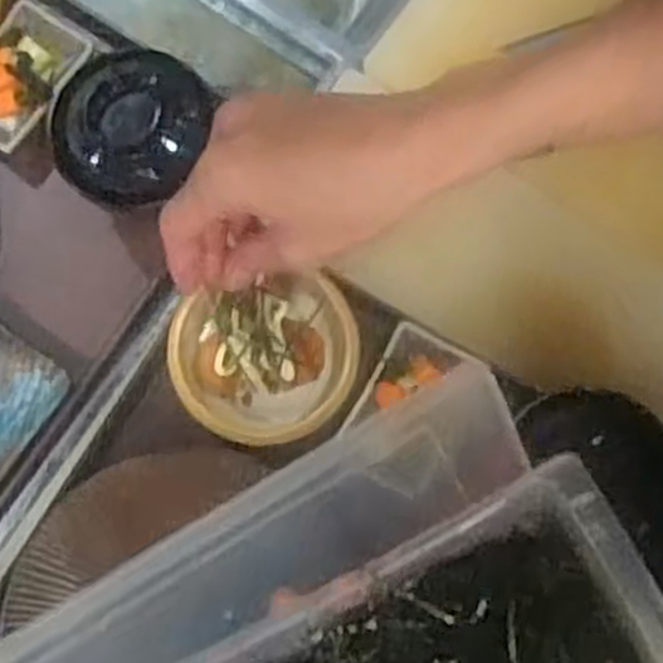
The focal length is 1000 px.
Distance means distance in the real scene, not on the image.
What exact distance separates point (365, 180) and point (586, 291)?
0.718 ft

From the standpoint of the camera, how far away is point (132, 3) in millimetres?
717

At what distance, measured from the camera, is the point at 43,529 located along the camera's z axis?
556 millimetres

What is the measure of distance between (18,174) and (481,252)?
0.981 feet

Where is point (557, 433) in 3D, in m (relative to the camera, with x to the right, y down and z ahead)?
(0.120, 0.054, 0.520)

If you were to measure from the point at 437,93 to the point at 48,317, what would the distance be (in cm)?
32.1

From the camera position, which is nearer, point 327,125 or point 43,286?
point 327,125

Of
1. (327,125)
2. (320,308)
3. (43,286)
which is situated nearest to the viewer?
(327,125)

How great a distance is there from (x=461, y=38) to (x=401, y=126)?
0.749 ft

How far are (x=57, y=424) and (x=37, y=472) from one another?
0.107ft

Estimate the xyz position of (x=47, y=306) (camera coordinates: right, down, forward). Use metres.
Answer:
(-0.178, -0.015, 0.640)

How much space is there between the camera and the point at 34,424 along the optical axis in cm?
60.3

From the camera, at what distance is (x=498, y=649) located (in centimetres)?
36.4

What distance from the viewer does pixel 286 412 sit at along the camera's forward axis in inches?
22.34

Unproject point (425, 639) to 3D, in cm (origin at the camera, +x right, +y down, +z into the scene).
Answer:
(3.6, 11.6, 37.1)

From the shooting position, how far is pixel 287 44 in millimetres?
674

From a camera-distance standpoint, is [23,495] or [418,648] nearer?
[418,648]

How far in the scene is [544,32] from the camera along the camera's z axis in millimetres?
623

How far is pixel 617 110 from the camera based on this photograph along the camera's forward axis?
0.411m

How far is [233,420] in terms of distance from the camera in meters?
0.560

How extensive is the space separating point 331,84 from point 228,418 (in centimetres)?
23.4

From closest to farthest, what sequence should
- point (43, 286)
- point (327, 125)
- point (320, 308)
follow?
point (327, 125) → point (320, 308) → point (43, 286)

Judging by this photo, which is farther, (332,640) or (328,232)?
(328,232)
